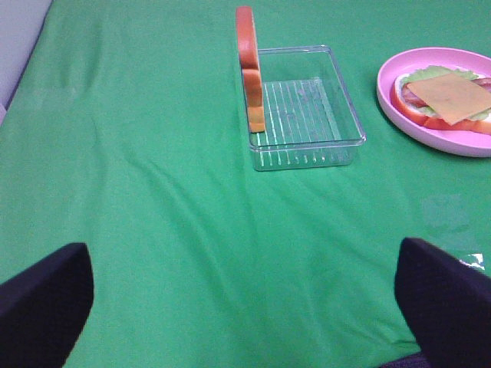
How far would my fingertips travel in a straight line to get to the plate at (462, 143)? I need it in inches. Leave out the unit.
Answer:
16.4
